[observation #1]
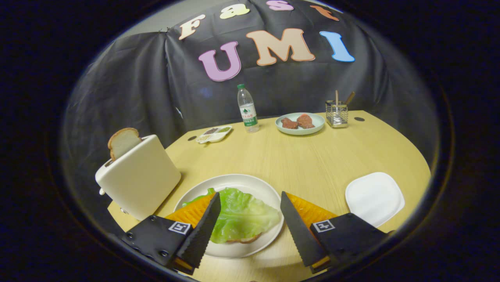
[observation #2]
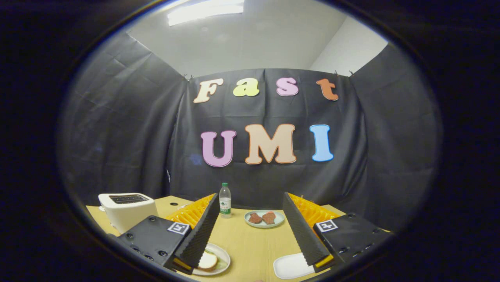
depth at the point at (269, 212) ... 620 mm
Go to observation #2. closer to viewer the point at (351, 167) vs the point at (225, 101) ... the point at (351, 167)
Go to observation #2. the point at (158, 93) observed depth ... 830 mm
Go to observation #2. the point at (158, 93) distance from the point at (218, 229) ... 1265 mm
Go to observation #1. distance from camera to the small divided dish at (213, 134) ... 610 mm
